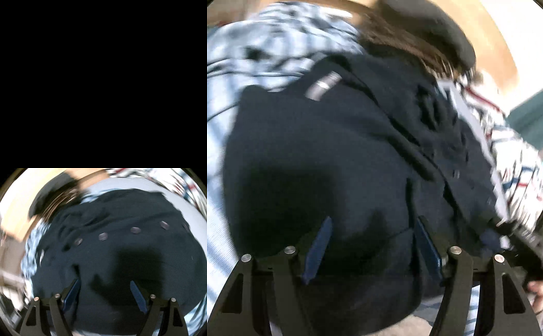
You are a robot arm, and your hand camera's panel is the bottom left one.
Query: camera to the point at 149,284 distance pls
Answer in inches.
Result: 4.1 in
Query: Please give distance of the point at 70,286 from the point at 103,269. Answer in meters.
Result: 0.068 m
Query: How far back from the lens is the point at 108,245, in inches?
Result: 6.2 in
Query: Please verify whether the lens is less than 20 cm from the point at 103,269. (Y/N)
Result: Y
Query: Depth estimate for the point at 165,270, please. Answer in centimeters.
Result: 10.0 cm
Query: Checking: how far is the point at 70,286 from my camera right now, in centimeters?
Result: 9.0 cm
